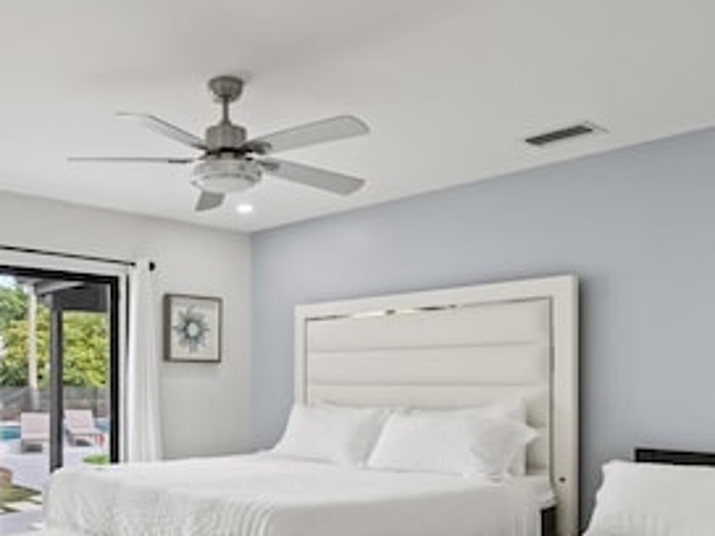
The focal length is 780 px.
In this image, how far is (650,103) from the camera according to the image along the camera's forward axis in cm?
398

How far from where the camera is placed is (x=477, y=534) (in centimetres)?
386

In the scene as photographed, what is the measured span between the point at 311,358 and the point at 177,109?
2747 mm

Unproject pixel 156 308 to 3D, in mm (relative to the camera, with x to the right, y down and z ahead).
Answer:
(-1560, 314, 5860)

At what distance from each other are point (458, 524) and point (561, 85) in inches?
80.5

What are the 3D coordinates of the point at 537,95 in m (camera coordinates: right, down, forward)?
(0.78, -0.75, 3.81)

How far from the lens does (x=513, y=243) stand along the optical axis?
5.10 m

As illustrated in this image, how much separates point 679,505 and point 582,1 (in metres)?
2.14

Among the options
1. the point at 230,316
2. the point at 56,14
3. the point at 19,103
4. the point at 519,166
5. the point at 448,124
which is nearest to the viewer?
the point at 56,14

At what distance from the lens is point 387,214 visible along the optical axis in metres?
5.78

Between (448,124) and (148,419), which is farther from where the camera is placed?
(148,419)

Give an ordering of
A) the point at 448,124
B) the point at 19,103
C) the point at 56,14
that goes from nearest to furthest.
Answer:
the point at 56,14 < the point at 19,103 < the point at 448,124

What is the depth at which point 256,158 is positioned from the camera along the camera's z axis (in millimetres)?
3414

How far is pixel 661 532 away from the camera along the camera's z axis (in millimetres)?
3531

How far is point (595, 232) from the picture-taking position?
187 inches

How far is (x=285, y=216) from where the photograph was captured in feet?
20.0

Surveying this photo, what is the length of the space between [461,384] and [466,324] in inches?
15.1

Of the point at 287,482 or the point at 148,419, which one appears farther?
the point at 148,419

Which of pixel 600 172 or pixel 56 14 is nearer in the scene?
pixel 56 14

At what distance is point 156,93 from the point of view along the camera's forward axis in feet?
11.4

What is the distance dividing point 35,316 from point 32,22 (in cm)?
305

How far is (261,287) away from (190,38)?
3.84 meters

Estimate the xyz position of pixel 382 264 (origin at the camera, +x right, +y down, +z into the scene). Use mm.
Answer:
(151, -12, 5757)
